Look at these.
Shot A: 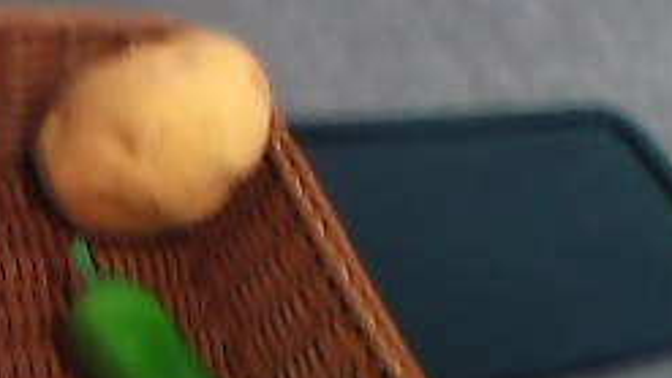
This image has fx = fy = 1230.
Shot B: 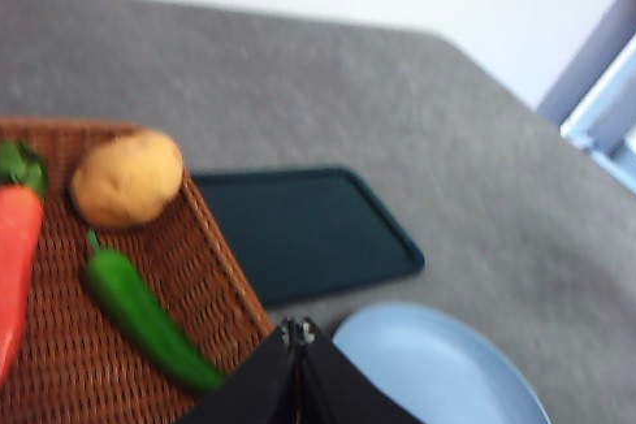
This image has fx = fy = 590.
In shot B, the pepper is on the left.
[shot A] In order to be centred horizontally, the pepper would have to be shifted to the right.
